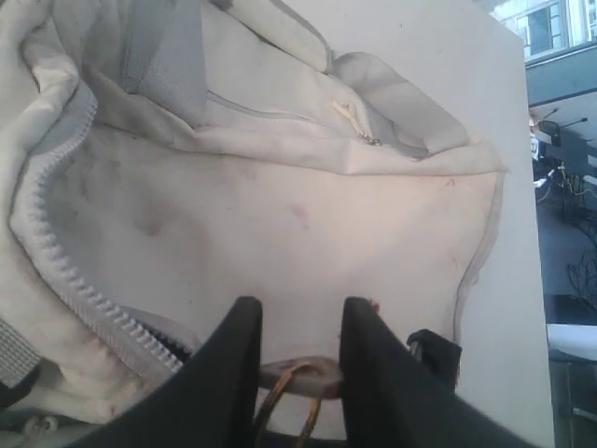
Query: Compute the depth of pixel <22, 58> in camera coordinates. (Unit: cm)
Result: roughly 15.9 centimetres
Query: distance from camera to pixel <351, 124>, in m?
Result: roughly 0.385 metres
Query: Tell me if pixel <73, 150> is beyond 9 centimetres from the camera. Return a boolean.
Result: true
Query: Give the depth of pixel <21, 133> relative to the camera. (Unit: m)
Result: roughly 0.155 metres
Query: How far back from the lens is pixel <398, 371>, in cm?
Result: roughly 8.2 centimetres
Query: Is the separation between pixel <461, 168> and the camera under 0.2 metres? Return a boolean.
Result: false
